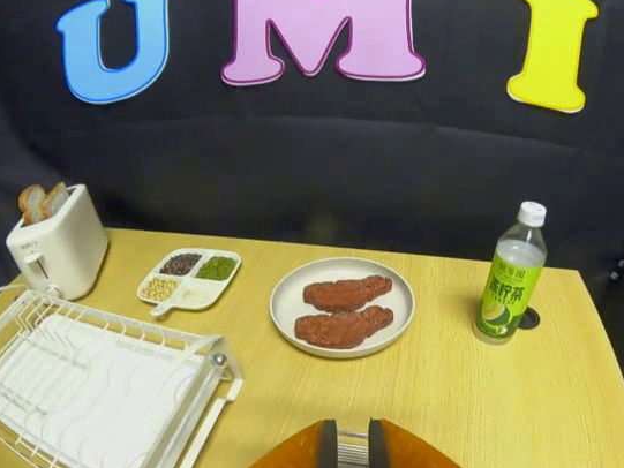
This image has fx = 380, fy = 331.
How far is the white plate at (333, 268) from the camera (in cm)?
52.6
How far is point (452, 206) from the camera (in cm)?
68.8
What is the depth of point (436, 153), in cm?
62.4
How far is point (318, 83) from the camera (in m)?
0.558
